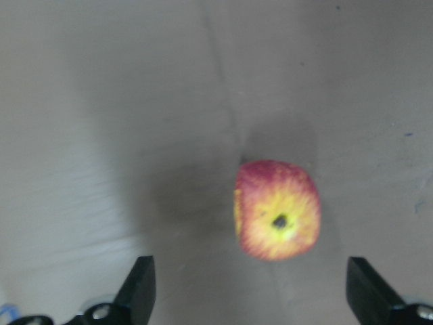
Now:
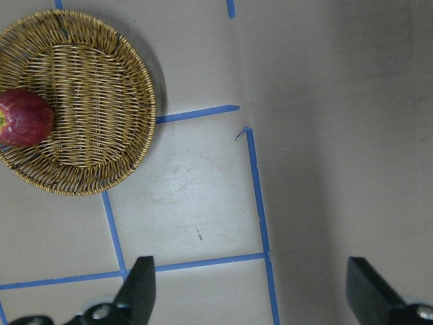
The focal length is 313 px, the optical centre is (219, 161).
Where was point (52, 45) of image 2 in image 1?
out of view
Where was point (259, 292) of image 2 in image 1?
out of view
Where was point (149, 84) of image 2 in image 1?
out of view
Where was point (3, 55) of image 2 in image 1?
out of view
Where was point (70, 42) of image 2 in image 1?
out of view
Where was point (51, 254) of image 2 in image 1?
out of view
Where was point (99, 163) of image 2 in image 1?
out of view
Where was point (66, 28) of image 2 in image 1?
out of view
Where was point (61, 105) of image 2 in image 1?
out of view
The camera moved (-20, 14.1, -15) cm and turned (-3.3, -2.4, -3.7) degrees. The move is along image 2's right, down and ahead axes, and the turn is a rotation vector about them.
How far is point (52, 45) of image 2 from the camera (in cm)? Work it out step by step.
Match in image 1: out of view, so can't triangulate
Depth ≈ 43.9 cm
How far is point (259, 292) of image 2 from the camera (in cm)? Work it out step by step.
Match in image 1: out of view, so can't triangulate
Depth ≈ 50.7 cm
